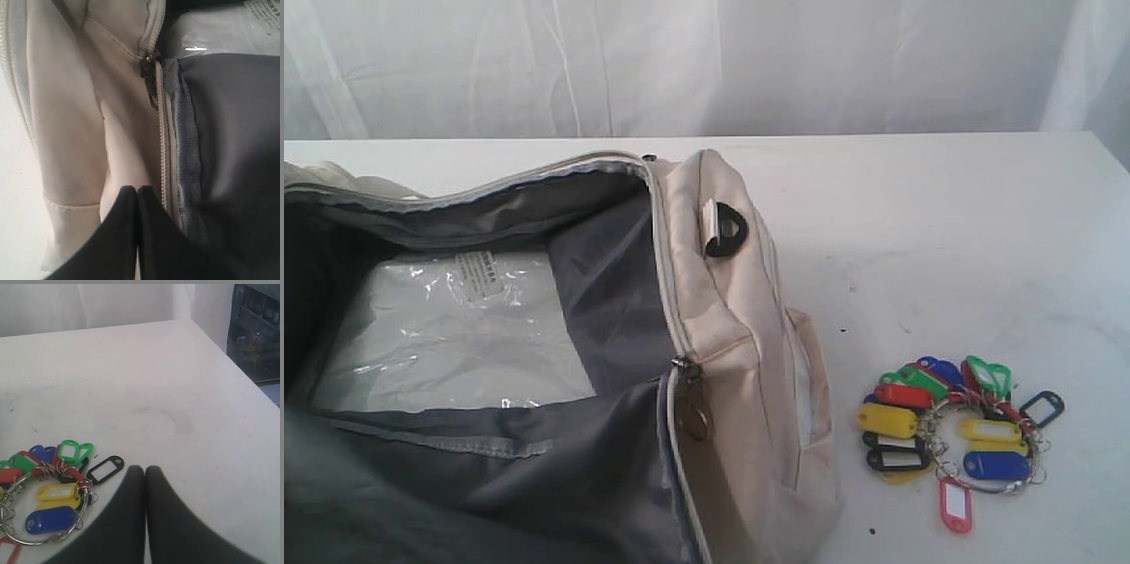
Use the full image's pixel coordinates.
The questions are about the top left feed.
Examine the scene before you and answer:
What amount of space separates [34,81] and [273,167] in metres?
0.11

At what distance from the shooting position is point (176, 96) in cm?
14.1

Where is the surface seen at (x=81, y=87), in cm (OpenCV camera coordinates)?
(-2.6, -2.4, 13.3)

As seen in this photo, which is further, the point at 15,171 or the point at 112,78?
the point at 15,171

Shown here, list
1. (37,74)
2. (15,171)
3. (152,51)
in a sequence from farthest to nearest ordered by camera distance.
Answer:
1. (15,171)
2. (152,51)
3. (37,74)

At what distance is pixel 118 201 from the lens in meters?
0.10

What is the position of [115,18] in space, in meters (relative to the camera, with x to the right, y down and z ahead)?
(-0.012, -0.061, 0.149)

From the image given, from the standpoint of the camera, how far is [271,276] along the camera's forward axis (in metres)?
0.14

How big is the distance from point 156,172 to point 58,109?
0.182 ft

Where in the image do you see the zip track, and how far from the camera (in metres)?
[162,153], 0.138 metres

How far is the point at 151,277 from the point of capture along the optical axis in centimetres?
6.3

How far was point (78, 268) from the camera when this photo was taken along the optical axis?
0.07 metres

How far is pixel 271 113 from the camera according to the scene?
12.6 cm

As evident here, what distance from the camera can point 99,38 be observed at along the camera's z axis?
0.16 meters

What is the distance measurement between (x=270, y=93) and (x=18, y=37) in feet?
0.36

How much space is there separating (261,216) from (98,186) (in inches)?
2.99

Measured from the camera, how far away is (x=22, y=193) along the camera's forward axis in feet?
0.93

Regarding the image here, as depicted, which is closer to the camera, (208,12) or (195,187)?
(195,187)
